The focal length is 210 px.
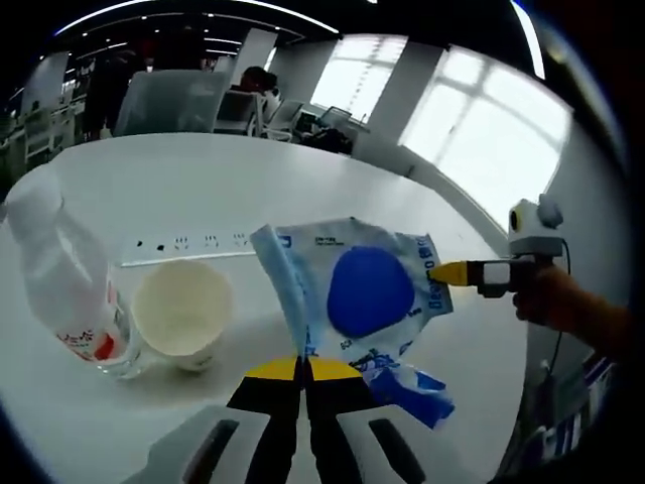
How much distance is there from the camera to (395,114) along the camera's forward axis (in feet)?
7.782

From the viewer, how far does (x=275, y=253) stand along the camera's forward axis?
0.120 meters

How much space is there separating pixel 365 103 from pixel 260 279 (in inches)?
143.53

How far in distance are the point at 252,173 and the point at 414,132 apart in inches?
111.22

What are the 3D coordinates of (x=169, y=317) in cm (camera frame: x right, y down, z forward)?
(-9.3, 3.9, 11.3)

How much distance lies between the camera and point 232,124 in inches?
58.61

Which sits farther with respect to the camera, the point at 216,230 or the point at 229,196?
the point at 229,196

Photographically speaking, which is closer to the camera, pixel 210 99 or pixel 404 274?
pixel 404 274

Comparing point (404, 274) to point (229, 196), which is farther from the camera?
point (229, 196)

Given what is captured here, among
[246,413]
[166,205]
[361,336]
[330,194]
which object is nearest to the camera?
[246,413]

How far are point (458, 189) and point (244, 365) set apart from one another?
2.512m

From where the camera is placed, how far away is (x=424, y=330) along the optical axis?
11.00 inches

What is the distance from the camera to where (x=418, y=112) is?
2118 millimetres

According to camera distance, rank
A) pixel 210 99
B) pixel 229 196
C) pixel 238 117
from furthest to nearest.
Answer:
pixel 238 117
pixel 210 99
pixel 229 196

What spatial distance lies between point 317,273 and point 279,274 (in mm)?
36

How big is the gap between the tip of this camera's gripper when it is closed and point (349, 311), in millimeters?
40

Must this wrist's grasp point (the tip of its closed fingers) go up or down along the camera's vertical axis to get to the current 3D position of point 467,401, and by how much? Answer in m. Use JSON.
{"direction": "down", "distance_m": 0.168}

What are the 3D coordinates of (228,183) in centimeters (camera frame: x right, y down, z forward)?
(-16.9, -14.7, 38.7)

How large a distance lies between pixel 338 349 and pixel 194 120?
0.889 meters

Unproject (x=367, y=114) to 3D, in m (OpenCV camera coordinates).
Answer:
(0.864, -2.246, 2.761)

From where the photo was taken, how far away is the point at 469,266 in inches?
7.20

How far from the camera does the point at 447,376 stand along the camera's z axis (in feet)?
0.749

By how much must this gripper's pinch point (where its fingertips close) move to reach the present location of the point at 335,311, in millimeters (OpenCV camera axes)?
(18, -13, 20)

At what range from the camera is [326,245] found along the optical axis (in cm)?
15.7

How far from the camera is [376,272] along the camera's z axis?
0.179m

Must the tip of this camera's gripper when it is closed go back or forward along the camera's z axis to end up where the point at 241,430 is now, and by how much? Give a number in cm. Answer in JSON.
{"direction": "back", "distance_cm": 8.0}

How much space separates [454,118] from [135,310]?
2964 millimetres
